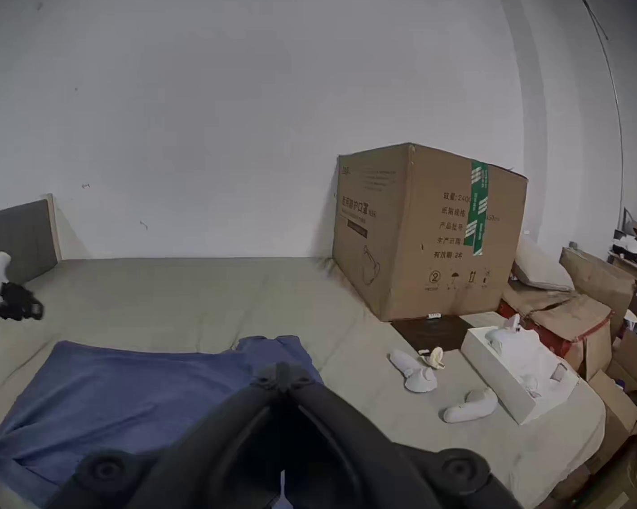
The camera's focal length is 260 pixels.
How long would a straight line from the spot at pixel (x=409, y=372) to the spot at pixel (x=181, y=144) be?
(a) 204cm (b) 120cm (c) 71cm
b
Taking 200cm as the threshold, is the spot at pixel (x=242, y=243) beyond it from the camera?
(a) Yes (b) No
b
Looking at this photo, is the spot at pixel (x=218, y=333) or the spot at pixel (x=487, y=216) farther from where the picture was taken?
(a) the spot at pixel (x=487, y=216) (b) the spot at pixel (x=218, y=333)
a
